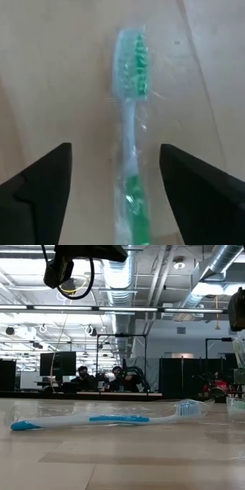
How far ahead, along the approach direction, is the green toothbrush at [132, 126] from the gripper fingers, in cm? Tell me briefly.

Looks like 1.2 centimetres.

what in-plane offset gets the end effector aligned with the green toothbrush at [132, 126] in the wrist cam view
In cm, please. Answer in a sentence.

Jog 0.8 centimetres right and 0.8 centimetres up.

